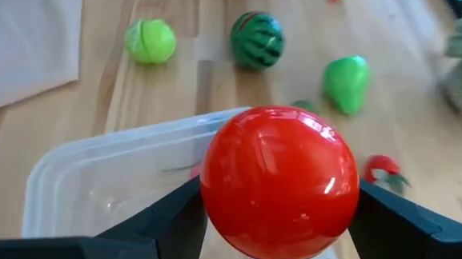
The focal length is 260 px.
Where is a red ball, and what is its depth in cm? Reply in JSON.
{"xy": [279, 181], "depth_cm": 7.3}
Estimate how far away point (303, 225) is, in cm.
7.3
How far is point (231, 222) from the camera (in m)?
0.08
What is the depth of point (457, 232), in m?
0.06
